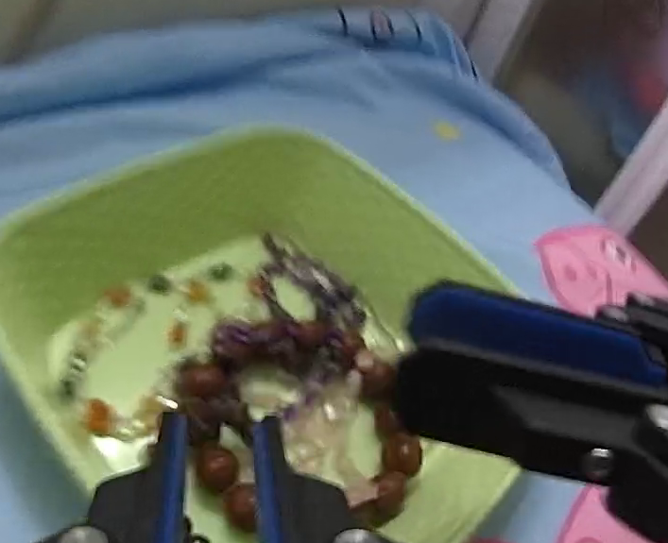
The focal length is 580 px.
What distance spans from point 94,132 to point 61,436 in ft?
0.642

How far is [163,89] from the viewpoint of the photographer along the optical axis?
31.6 centimetres

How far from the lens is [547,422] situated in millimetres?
88

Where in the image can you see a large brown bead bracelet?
(302, 447)

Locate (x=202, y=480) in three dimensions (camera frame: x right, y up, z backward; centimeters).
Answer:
(-4.1, -6.8, -17.9)

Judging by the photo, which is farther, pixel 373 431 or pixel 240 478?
pixel 373 431

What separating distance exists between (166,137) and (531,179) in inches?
10.40

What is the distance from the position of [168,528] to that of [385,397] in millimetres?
154

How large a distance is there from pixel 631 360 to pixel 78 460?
130 mm

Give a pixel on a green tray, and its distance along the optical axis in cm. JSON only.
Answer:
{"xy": [112, 229], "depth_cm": 21.0}

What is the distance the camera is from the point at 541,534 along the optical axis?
218mm

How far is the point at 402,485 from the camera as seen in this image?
0.631ft

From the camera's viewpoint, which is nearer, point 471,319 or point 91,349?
point 471,319

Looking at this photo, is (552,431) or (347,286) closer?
(552,431)

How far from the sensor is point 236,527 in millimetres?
175

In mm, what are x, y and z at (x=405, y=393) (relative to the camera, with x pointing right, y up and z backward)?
(13, -21, -101)

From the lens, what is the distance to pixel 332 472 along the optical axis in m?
0.198

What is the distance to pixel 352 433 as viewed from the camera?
0.214 m

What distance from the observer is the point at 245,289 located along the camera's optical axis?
0.823ft
